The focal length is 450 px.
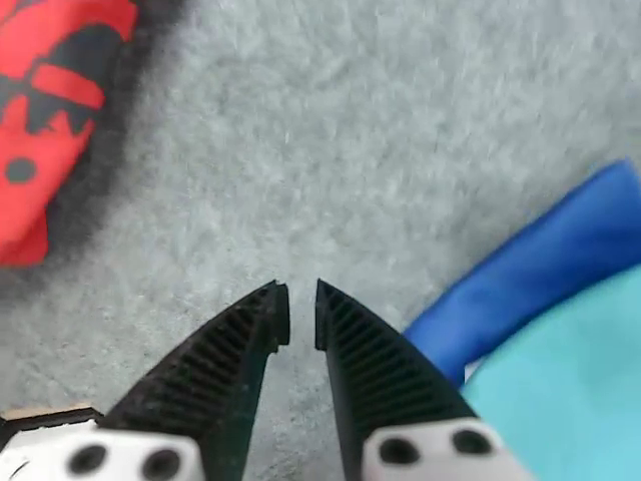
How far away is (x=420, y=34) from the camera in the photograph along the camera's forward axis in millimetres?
191

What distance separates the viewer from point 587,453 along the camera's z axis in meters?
0.222

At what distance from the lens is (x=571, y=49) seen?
0.637ft

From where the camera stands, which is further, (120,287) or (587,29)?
(120,287)

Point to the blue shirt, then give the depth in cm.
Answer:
(541,272), 22.0 cm

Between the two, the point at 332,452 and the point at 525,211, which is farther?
the point at 332,452

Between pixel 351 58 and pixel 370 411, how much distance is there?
152 mm

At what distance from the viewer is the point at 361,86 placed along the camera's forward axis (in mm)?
198

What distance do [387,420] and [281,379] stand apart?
18.5 centimetres

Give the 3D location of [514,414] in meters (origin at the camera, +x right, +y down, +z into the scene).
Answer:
(0.092, 0.082, 0.210)

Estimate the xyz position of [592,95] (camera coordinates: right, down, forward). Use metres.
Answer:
(0.123, -0.062, 0.202)

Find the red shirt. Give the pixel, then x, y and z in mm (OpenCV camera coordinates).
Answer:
(50, 90), at (-99, -54, 171)

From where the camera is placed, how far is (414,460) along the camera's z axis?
76 mm

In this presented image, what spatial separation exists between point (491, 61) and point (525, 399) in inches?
5.95

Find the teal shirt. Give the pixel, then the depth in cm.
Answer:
(581, 402), 21.2 cm

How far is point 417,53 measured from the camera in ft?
0.635

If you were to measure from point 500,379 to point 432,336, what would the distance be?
0.122 feet

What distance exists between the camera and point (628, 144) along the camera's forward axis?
0.211 m

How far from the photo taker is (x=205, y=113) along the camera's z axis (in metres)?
0.202

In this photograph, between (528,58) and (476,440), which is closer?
(476,440)
